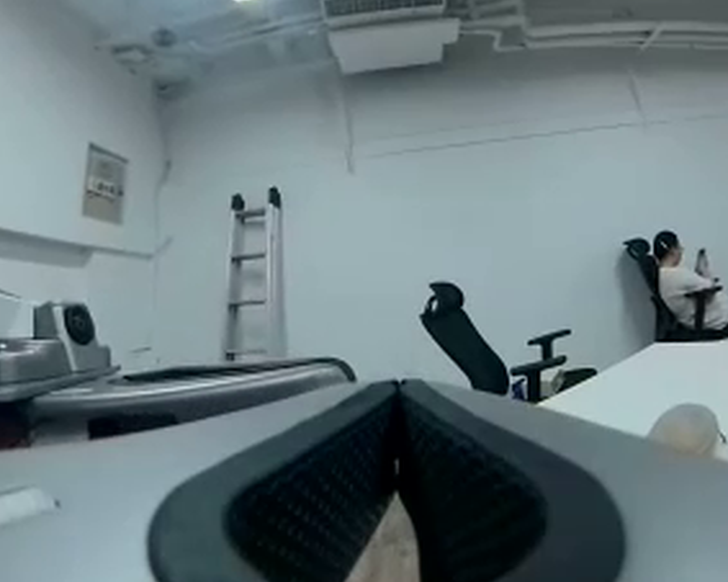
the spot at (515, 160) camera depth	2.65 meters.
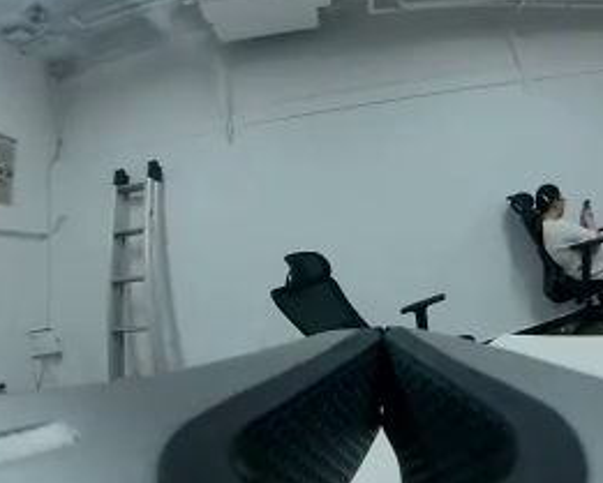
the spot at (75, 17) camera depth	2.22 meters.
